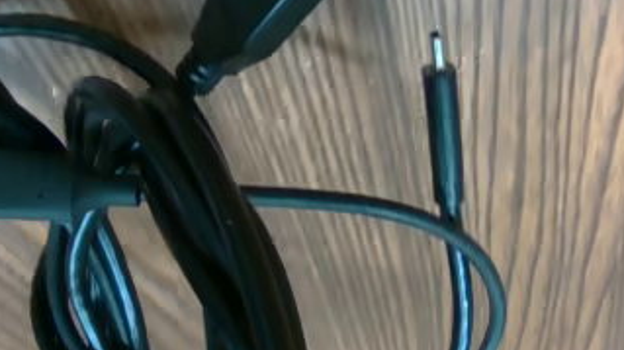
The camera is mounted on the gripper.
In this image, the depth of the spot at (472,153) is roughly 203 millimeters.
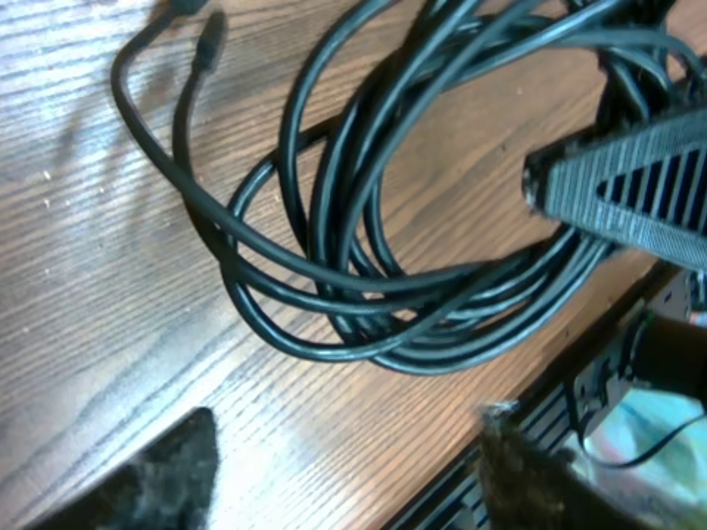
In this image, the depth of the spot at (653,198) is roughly 138 millimeters.
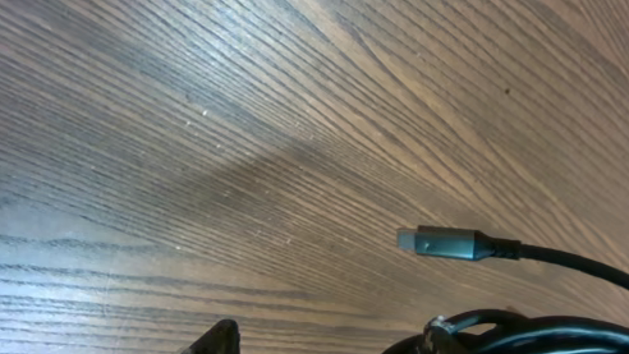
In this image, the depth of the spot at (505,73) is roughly 300 millimeters.
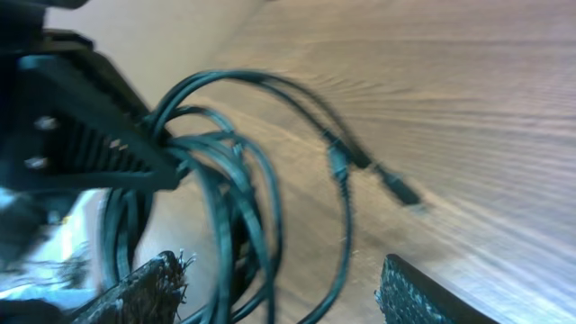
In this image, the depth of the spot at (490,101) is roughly 311 millimeters.
